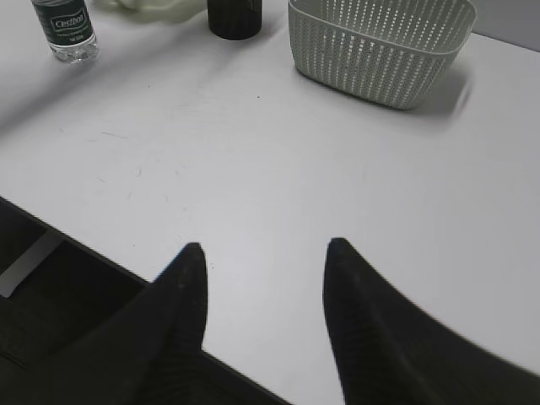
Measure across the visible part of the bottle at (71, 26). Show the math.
Real size ≈ 5.6 cm
Opposite edges: (46, 35), (90, 20)
Size in the image = √((90 − 46)² + (35 − 20)²) = 46 px
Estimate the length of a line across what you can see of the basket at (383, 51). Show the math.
Real size ≈ 19.2 cm
Opposite edges: (293, 54), (456, 54)
Size in the image = 456 − 293 = 163 px
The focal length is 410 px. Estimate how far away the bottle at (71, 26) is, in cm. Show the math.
Depth = focal length × real size / size in the image = 410 × 5.6 / 46 = 49.9 cm
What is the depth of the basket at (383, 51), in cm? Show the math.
Depth = focal length × real size / size in the image = 410 × 19.2 / 163 = 48.3 cm
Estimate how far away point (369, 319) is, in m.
0.08
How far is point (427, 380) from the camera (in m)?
0.06
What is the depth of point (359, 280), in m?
0.09
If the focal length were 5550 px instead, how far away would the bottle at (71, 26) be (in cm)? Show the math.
Depth = focal length × real size / size in the image = 5550 × 5.6 / 46 = 675.7 cm
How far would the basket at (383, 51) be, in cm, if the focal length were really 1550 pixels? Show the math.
Depth = focal length × real size / size in the image = 1550 × 19.2 / 163 = 182.6 cm
